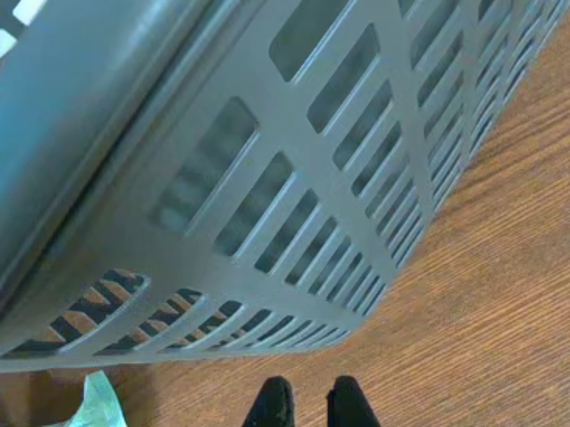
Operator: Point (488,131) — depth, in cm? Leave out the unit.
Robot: 30
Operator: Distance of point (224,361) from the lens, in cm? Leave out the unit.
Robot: 34
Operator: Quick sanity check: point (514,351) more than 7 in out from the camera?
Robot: yes
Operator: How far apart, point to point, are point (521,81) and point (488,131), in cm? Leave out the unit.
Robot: 4
